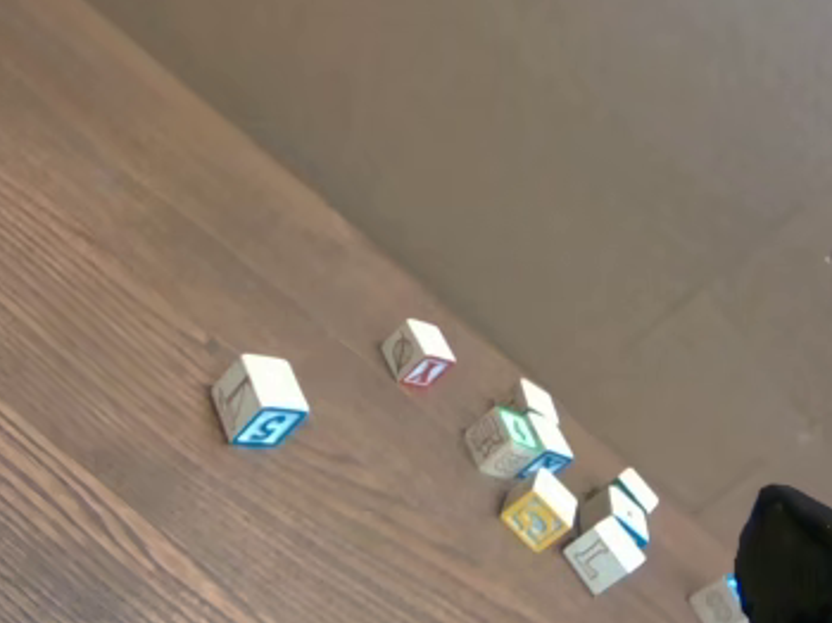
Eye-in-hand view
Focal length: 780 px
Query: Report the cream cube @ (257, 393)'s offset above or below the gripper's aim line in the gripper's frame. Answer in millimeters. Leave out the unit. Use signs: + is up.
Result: -136
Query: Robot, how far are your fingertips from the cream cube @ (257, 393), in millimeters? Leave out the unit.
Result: 255
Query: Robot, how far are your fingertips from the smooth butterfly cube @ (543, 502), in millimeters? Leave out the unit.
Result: 387
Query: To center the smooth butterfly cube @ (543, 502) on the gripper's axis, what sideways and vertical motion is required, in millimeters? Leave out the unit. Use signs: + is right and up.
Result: [125, -251]
